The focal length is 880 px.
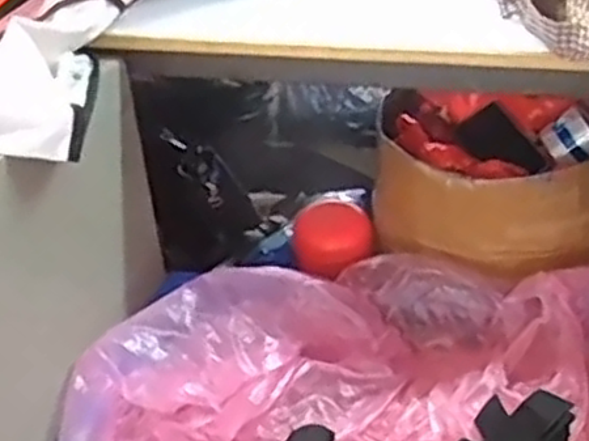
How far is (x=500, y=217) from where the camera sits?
1056mm

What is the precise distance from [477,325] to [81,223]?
0.48m

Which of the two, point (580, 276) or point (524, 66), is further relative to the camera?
point (580, 276)

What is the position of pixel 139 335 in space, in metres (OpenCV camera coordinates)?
(-0.169, 0.126, 0.996)

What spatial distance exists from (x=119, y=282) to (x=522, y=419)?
1.649ft

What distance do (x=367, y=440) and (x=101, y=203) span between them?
0.40m

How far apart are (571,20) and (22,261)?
0.64 meters

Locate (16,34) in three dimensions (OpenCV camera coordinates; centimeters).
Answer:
(-26.4, -17.9, 85.9)

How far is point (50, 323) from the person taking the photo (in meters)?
1.03

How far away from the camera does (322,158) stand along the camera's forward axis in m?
1.59

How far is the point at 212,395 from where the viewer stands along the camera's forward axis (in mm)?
1014

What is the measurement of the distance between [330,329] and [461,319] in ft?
0.55

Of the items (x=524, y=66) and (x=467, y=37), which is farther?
(x=467, y=37)

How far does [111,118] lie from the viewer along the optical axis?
3.262ft

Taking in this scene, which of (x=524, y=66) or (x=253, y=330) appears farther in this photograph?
(x=253, y=330)

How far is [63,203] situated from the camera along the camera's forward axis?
97.2 centimetres

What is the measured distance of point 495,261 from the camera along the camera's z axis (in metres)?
1.09

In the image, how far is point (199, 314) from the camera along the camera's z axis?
41.29 inches

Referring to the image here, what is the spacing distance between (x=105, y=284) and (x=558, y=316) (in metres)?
0.53

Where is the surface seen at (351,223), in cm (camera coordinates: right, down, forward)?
(7.9, 0.3, 118.9)

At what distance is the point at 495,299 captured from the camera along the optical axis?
1050mm
